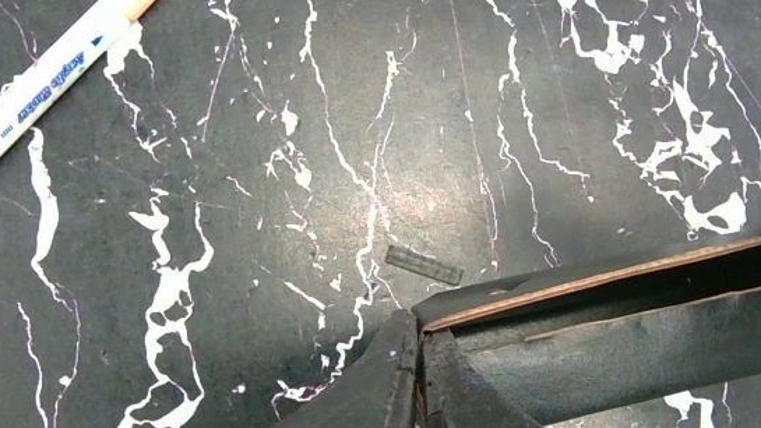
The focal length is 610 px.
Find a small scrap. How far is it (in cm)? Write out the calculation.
Position in the image: (404, 260)
Endpoints: (387, 253), (460, 277)
Apparent size = √((460 − 387)² + (277 − 253)²) = 77 px
Actual size ≈ 3.0 cm
Distance = focal length × actual size ÷ apparent size = 610 × 3.0 ÷ 77 = 23.8 cm
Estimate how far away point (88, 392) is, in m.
0.21
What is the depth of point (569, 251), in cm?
24.0
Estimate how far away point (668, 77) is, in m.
0.25
